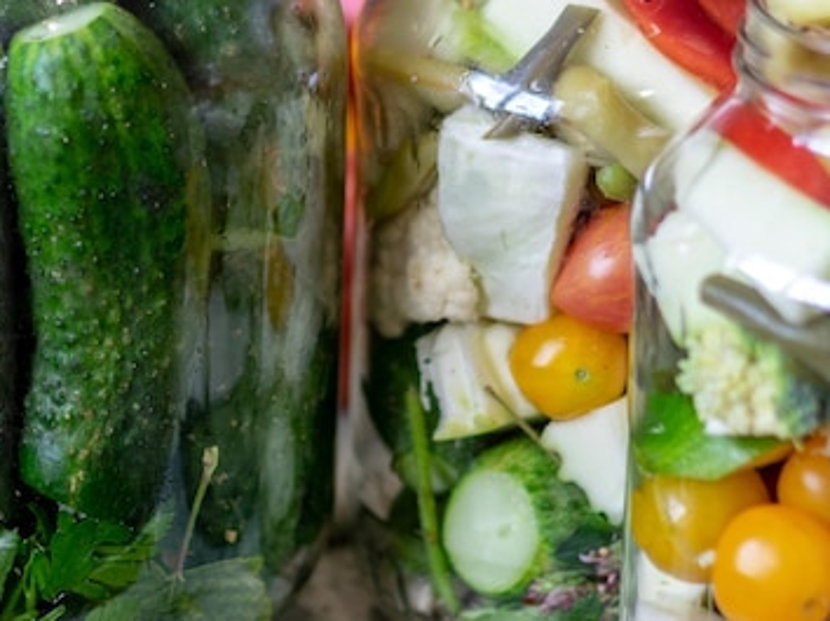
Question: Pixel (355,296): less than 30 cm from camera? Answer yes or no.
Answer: No.

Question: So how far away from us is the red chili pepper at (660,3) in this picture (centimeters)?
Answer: Its depth is about 68 cm.

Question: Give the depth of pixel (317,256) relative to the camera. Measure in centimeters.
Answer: Around 71 cm.

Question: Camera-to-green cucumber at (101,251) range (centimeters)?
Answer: It's roughly 65 cm from the lens.

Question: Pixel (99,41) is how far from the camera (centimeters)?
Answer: The camera is 65 cm from pixel (99,41).

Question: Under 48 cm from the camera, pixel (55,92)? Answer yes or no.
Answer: No.

